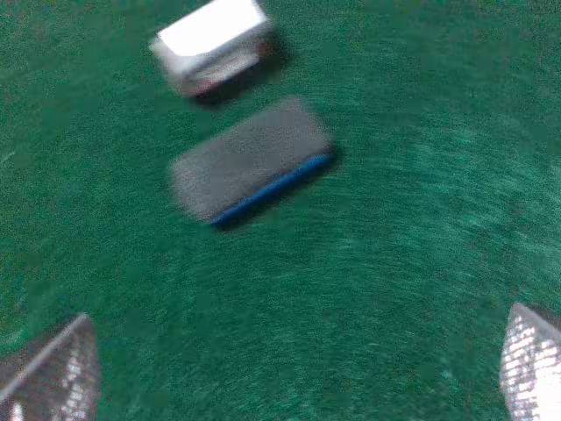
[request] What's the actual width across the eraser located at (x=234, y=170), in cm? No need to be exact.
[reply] Roughly 6 cm
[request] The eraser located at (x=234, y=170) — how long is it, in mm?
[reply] Roughly 118 mm
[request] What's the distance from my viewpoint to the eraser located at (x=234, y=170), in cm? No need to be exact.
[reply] Roughly 39 cm
